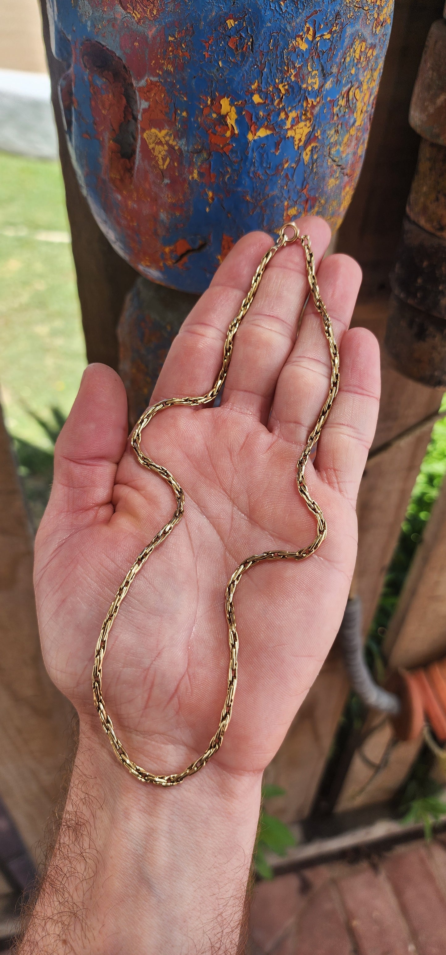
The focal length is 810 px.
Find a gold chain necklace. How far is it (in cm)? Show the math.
Position in the image: (181, 509)
Opposite edges: (139, 776), (306, 238)
Size in pixels = √((306 − 139)² + (776 − 238)²) = 563 px
True size ≈ 18.3 cm
Distance = focal length × true size / size in pixels = 810 × 18.3 / 563 = 26.3 cm
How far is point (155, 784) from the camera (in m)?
0.252
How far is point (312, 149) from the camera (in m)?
0.215
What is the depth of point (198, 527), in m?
0.275
